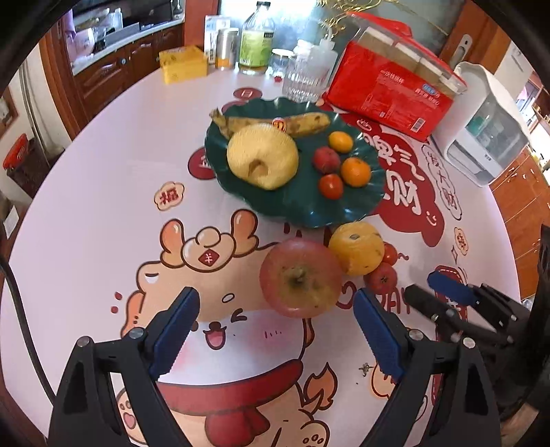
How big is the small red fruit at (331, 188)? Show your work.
Actual size ≈ 2.9 cm
Endpoints: (328, 174), (334, 200)
Size in pixels = √((334 − 328)² + (200 − 174)²) = 27 px
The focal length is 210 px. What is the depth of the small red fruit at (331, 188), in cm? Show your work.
Distance = focal length × actual size / size in pixels = 210 × 2.9 / 27 = 22.6 cm
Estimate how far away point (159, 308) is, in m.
0.16
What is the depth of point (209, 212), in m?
0.21
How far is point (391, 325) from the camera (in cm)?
7.4
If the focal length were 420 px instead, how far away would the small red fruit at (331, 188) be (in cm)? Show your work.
Distance = focal length × actual size / size in pixels = 420 × 2.9 / 27 = 45.1 cm
